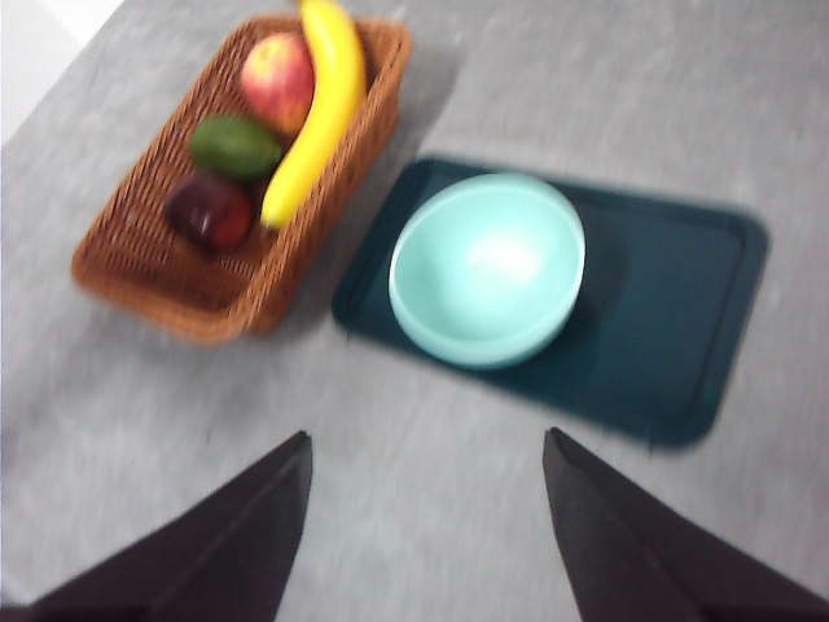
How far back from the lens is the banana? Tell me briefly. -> Somewhere near 47.1 centimetres.
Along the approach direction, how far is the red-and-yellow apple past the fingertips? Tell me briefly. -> Something like 41.0 centimetres.
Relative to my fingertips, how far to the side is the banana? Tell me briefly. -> It comes to 8.6 centimetres left.
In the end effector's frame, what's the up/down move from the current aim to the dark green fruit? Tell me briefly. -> 2.4 centimetres up in the wrist view.
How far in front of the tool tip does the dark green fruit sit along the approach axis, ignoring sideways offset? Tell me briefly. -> Estimated 38.7 centimetres.
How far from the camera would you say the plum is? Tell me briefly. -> Estimated at 45.7 centimetres.
